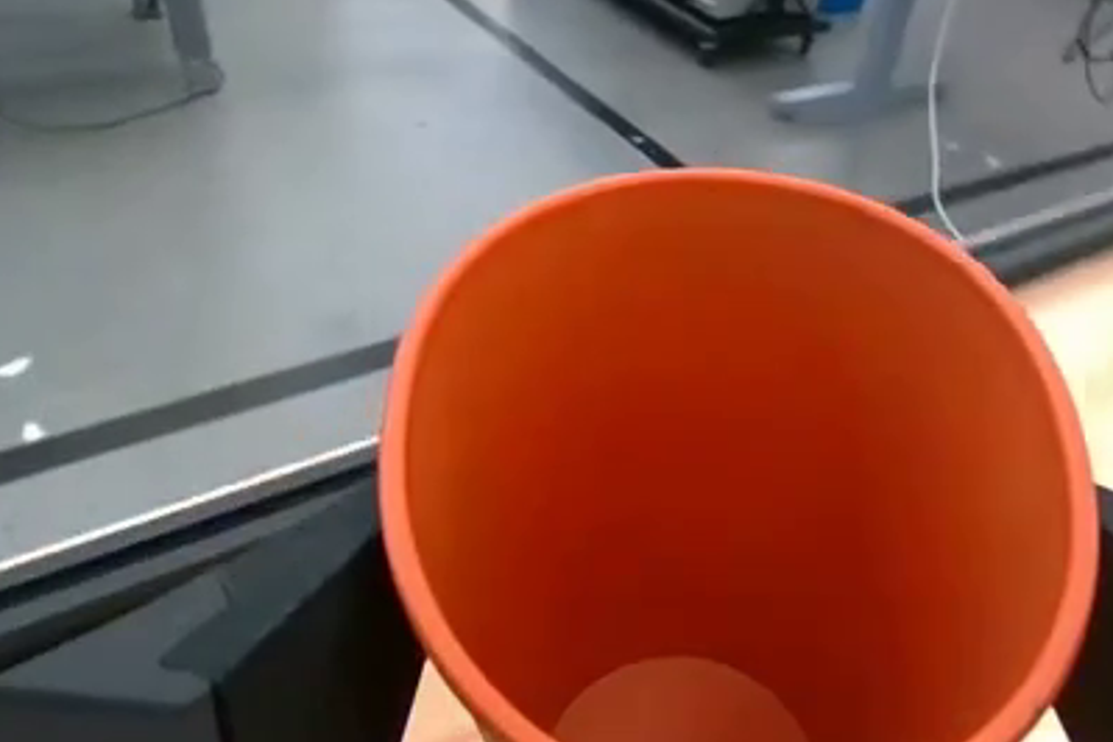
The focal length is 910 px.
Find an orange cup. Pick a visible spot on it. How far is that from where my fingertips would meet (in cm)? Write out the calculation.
Where the fingertips would meet: pixel (730, 506), depth ≈ 11.0 cm
Orange cup: pixel (740, 506), depth ≈ 15.4 cm
Ahead = object depth - fingertip depth = 15.4 - 11.0 = 4.4 cm
Right of the fingertips ≈ 0.6 cm
Down from the fingertips ≈ 0.8 cm
Total distance = √(ahead² + right² + down²) = √(4.4² + 0.6² + 0.8²) = 4.5 cm
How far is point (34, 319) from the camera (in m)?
1.528
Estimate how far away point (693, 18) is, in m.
2.830
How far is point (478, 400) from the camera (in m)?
0.116
